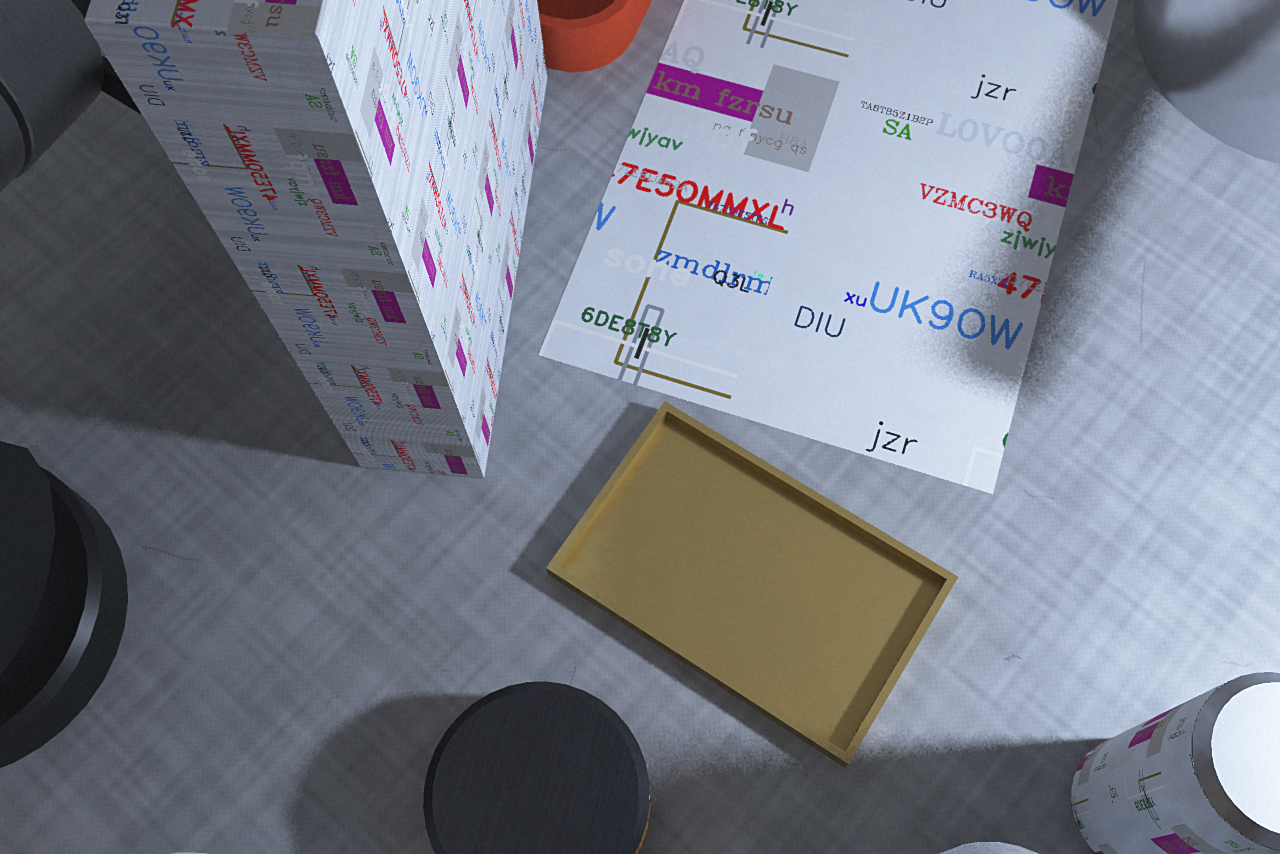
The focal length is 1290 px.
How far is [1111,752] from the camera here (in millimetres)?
469

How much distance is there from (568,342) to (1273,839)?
34.3cm

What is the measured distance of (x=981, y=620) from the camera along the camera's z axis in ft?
1.759

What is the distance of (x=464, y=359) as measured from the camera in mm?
495

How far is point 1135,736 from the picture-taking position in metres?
0.450

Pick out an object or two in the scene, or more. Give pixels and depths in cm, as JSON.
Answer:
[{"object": "box", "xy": [358, 190], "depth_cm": 35.2}]

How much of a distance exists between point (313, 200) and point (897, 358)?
0.306 m

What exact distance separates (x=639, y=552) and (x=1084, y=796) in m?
0.198

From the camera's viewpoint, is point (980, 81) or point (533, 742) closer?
point (533, 742)

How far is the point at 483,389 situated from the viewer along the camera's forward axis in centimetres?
54.2

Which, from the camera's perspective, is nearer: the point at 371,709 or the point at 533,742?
the point at 533,742

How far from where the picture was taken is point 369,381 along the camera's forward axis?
0.475 metres

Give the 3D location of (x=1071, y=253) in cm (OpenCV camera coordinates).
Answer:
(20.1, -8.1, 60.1)

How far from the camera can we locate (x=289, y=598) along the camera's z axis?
1.787 feet

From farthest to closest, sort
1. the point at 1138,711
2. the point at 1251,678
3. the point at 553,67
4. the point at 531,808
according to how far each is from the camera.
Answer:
the point at 553,67
the point at 1138,711
the point at 531,808
the point at 1251,678

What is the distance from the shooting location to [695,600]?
0.538 meters

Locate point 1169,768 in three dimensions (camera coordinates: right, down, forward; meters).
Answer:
(0.167, 0.107, 0.406)

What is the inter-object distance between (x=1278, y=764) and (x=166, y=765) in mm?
406
